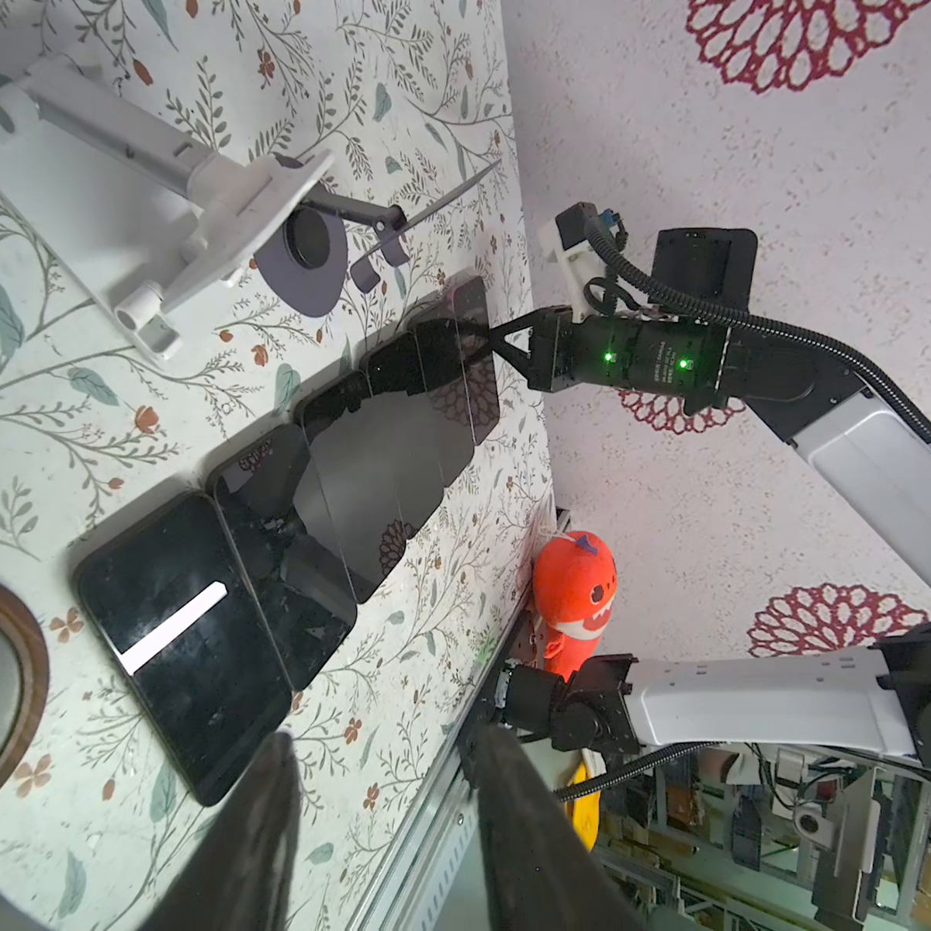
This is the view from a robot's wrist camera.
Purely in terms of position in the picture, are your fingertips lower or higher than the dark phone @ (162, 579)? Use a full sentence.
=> The fingertips are lower in the picture.
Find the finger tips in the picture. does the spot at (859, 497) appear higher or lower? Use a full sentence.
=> The spot at (859, 497) is higher in the picture.
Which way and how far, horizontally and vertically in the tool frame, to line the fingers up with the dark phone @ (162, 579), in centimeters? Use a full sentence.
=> To center the dark phone @ (162, 579) on the tool axis, the gripper moves 10.6 centimeters to the left and 6.8 centimeters down.
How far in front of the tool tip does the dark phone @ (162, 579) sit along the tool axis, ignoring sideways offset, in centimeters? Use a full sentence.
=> Projected onto the approach axis, the distance from the fingertips to the dark phone @ (162, 579) comes to 13.4 centimeters.
